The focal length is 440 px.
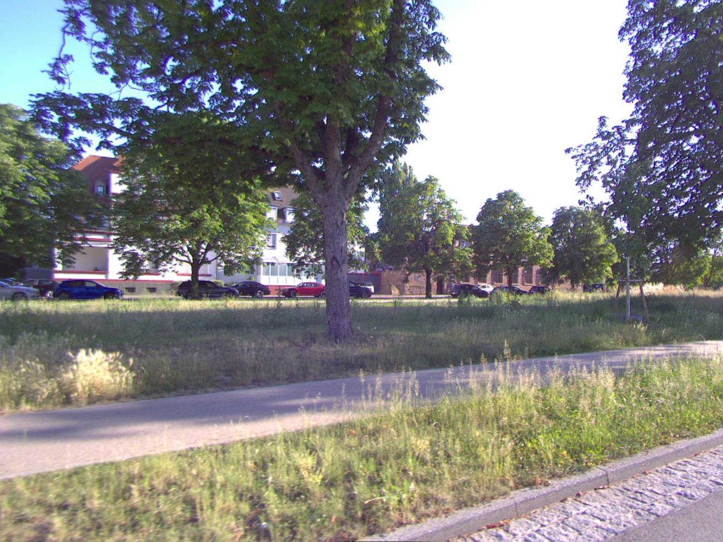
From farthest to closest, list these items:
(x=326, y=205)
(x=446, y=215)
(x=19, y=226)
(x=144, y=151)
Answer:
(x=446, y=215) → (x=19, y=226) → (x=144, y=151) → (x=326, y=205)

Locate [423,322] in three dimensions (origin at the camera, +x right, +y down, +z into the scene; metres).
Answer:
(1.45, 1.14, 10.27)

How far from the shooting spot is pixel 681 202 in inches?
845

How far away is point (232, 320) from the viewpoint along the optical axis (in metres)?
11.0

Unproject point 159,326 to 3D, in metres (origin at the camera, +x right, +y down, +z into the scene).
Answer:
(-4.08, 1.09, 9.27)

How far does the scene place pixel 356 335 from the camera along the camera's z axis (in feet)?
28.1

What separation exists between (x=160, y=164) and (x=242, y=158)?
1838 millimetres

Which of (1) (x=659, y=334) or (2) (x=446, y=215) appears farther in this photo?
(2) (x=446, y=215)

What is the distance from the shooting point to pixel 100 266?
132ft

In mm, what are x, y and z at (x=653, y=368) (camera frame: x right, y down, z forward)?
(4161, 1336, 6095)

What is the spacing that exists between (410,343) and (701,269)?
66.1 m

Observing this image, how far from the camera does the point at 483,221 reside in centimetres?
4383

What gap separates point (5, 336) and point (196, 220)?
72.7ft

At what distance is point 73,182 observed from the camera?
29683 mm

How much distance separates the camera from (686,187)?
18.2m

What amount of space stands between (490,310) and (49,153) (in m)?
25.6

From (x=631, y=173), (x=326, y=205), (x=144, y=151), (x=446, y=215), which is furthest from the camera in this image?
(x=446, y=215)

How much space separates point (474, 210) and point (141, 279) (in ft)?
106

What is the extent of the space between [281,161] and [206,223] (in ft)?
66.7

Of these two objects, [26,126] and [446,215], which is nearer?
[26,126]

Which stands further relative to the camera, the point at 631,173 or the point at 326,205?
the point at 631,173

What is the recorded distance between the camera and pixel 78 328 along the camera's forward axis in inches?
334

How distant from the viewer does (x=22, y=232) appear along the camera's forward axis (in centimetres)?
2538
